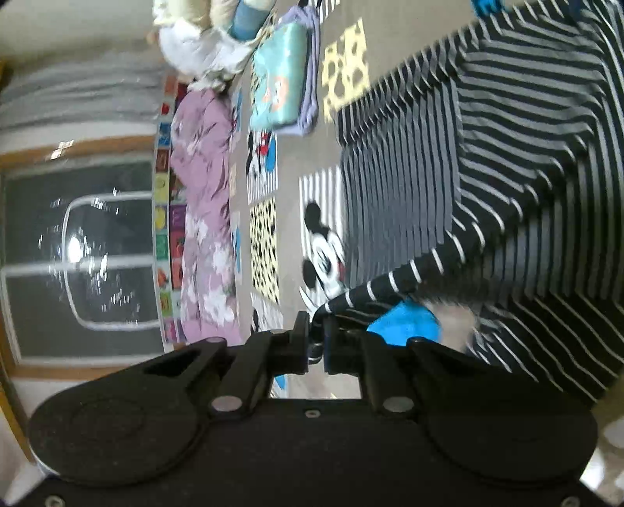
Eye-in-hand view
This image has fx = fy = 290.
What is the depth separation between pixel (352, 131) and pixel (218, 31), the farther of the two?

42.2 centimeters

Give me the depth of pixel (176, 36).

77.9 centimeters

What's the depth to pixel (129, 140)?

147.1 centimeters

If you measured from the camera, would pixel (167, 84) or pixel (557, 203) be closer?

pixel (557, 203)

what is distance of pixel (171, 307) to the camera

160.0 centimeters

Straight-line distance, pixel (176, 36) to pixel (167, 84)?

86.3 centimeters

